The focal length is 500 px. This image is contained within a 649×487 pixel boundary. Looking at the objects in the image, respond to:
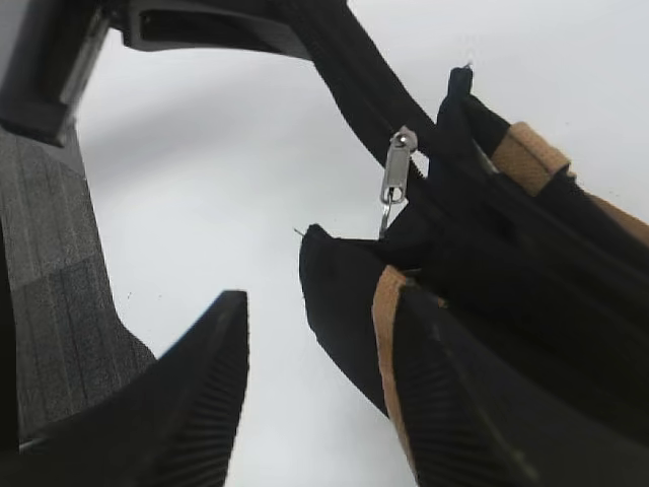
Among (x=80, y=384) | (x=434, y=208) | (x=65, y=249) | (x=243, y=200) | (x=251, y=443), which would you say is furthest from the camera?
(x=65, y=249)

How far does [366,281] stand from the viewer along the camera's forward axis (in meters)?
0.192

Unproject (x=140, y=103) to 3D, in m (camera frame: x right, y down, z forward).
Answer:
(-0.176, -0.115, 0.474)

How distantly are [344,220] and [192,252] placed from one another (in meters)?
0.129

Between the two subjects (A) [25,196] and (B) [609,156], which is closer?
(B) [609,156]

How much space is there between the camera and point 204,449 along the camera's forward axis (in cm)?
8.0

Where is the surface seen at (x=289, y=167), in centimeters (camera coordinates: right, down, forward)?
(-3.2, -4.8, 42.1)

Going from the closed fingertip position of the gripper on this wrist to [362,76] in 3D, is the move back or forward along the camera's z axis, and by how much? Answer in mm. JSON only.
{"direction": "forward", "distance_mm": 66}

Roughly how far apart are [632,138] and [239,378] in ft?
1.239

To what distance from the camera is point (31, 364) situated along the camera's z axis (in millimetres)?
1191

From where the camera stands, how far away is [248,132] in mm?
441

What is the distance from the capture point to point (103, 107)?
1.574 feet

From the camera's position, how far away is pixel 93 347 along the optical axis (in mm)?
1175

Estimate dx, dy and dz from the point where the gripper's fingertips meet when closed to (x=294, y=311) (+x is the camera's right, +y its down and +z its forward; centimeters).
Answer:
(-2.3, 4.0, 25.5)

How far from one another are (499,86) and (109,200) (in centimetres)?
34.8

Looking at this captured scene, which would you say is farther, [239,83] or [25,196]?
[25,196]

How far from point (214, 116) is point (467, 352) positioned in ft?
1.332

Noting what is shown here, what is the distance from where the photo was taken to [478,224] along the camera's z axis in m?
0.208

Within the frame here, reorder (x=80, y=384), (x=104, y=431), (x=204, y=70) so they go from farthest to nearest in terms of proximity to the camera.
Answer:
(x=80, y=384)
(x=204, y=70)
(x=104, y=431)

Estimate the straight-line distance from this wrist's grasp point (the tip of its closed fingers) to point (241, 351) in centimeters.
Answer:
2.1

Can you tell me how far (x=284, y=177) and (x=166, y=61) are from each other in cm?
18.1

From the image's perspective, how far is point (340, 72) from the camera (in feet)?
0.620

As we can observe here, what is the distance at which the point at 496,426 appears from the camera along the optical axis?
0.067 meters

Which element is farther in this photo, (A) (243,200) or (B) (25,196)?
(B) (25,196)

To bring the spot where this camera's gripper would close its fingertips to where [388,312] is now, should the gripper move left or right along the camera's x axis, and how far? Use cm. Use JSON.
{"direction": "right", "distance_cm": 2.4}

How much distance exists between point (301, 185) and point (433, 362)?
332 millimetres

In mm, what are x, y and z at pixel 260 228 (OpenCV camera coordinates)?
(-55, 3, 406)
